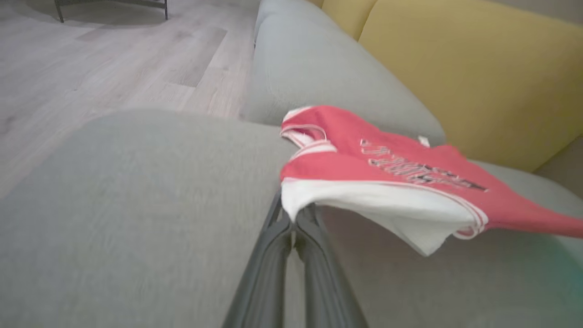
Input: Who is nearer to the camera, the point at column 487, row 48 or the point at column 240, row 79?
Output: the point at column 487, row 48
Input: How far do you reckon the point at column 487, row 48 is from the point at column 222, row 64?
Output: 124 centimetres
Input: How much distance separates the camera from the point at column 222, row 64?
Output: 134 centimetres
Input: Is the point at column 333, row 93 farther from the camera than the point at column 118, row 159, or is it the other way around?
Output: the point at column 333, row 93
